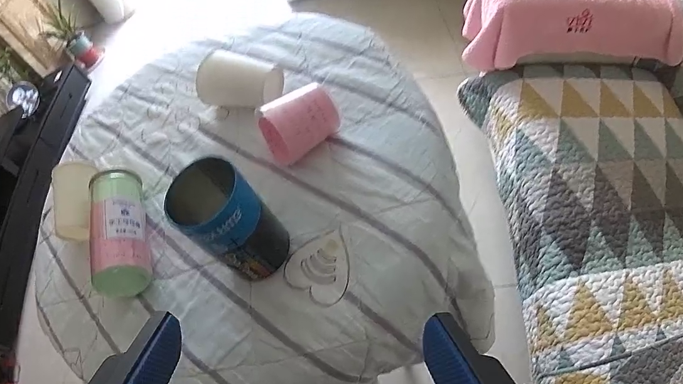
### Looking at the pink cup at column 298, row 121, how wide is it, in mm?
Roughly 78 mm.

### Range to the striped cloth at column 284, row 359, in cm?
Roughly 31.6 cm.

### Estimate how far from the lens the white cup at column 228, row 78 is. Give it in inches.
Roughly 16.5 in.

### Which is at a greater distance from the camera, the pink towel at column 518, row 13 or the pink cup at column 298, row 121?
The pink towel.

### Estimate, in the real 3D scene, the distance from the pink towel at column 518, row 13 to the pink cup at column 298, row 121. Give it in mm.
Roughly 634 mm.

